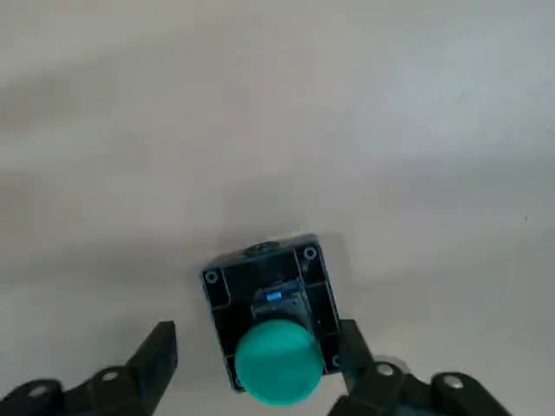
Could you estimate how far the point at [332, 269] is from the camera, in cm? Approximately 22.1 centimetres
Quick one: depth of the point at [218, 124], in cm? Approximately 22.1 centimetres
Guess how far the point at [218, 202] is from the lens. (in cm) Approximately 22.5 centimetres
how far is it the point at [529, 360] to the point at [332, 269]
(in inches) Approximately 5.4 inches
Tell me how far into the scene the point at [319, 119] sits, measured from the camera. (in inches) Approximately 8.5 inches
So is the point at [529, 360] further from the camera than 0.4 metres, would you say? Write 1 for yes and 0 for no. 0
